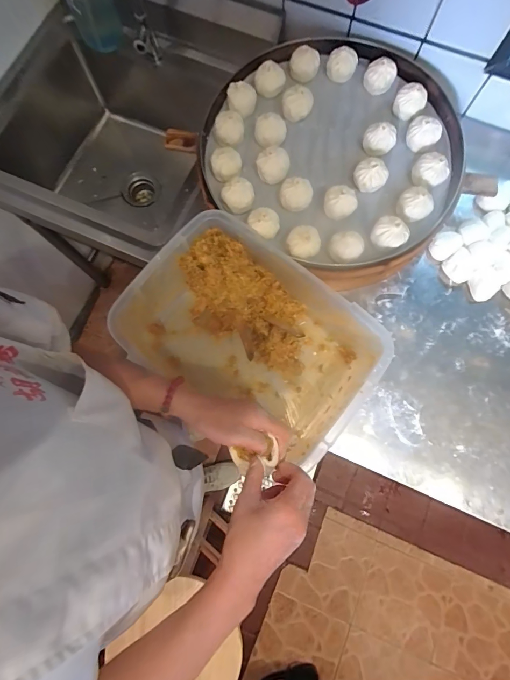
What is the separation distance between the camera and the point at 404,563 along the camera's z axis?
4.190 ft

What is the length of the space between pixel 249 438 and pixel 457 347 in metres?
0.499

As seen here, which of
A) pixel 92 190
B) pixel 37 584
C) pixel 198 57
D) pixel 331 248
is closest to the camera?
pixel 37 584

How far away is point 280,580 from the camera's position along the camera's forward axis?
1285 millimetres

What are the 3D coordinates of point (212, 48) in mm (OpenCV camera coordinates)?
(-105, -712, 849)

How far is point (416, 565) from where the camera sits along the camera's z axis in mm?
1273

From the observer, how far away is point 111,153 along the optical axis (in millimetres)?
1059

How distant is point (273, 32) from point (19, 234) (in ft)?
2.778

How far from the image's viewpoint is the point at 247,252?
2.109ft

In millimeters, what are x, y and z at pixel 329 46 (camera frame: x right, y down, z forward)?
(155, -612, 724)

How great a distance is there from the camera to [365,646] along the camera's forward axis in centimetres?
122.2

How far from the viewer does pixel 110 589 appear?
0.253 metres

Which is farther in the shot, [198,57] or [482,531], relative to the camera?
[482,531]

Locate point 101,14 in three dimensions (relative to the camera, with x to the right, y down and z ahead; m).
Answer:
(-0.382, -0.810, 0.863)

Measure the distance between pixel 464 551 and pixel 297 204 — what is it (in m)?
1.390

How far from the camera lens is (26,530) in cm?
21.8

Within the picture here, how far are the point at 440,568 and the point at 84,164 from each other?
5.997ft

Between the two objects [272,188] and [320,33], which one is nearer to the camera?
[272,188]

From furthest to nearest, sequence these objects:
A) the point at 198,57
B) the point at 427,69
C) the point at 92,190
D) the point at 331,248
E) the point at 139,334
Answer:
the point at 92,190, the point at 198,57, the point at 427,69, the point at 139,334, the point at 331,248

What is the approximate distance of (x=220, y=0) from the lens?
2.501 ft

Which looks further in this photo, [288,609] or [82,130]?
[288,609]

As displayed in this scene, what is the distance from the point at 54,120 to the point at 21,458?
1.255 meters

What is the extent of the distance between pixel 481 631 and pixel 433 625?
164 millimetres
